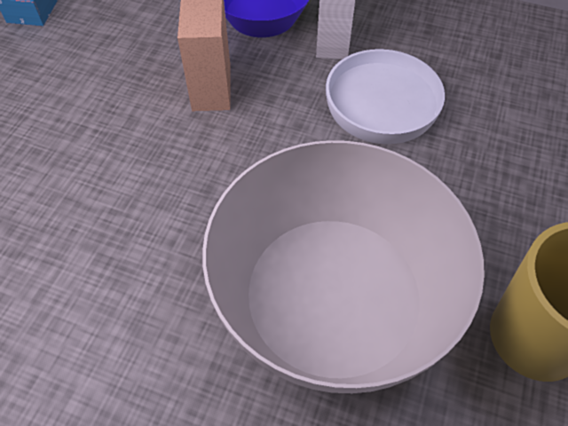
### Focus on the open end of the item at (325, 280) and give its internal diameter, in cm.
19

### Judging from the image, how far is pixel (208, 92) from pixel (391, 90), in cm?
19

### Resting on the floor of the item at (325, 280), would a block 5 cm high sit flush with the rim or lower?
Yes.

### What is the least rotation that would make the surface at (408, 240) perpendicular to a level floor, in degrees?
28

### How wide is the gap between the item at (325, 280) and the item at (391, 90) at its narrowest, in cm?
8

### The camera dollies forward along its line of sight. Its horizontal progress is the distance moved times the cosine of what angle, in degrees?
57

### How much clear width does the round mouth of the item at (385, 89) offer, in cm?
11

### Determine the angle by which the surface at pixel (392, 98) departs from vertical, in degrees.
90

